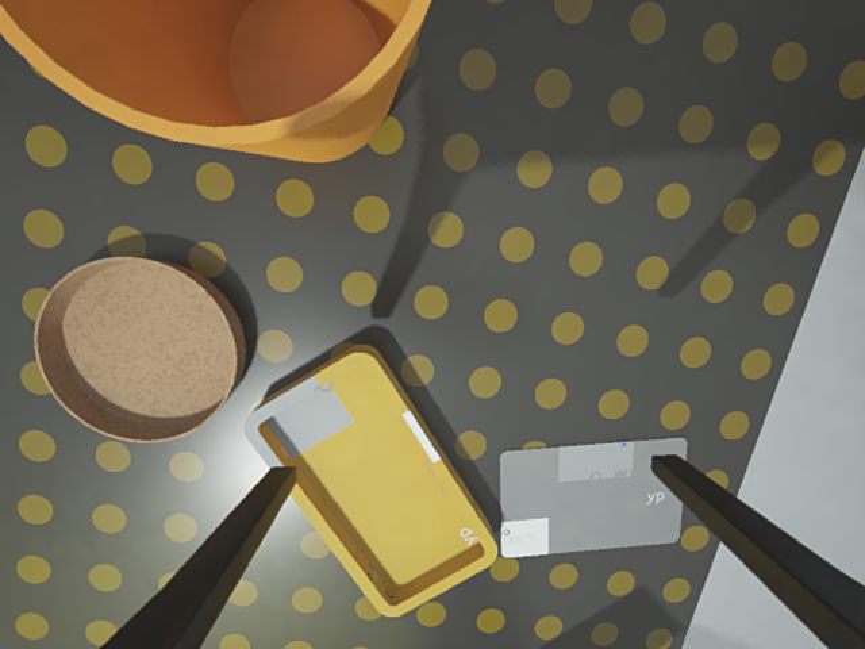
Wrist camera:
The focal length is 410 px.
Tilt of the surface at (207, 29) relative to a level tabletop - 81 degrees
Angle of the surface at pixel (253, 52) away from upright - 90 degrees
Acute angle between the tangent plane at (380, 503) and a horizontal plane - 0 degrees
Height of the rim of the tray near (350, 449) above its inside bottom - 0.8 cm
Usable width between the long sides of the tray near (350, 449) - 4.9 cm
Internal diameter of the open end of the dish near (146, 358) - 6.9 cm
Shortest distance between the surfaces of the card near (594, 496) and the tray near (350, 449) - 0.5 cm
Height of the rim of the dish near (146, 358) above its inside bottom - 0.9 cm
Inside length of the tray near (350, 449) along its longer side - 10.0 cm
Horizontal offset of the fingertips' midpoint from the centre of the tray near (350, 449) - 4.9 cm
